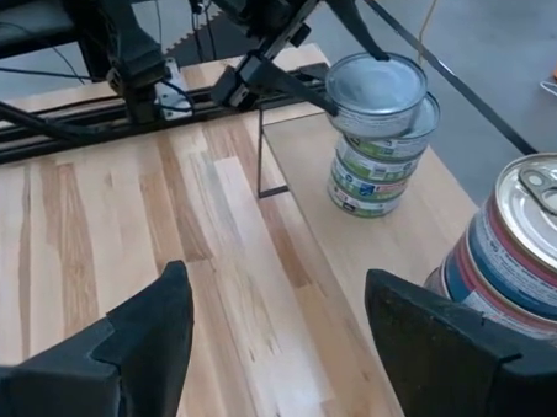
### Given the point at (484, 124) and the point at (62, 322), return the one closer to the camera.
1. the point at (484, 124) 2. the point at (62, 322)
2.

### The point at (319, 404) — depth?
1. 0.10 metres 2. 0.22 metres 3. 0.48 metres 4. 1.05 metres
3.

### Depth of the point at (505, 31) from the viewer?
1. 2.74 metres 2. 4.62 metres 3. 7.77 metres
1.

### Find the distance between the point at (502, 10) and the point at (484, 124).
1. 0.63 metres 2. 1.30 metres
2.

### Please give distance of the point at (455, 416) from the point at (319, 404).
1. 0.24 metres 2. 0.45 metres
2.

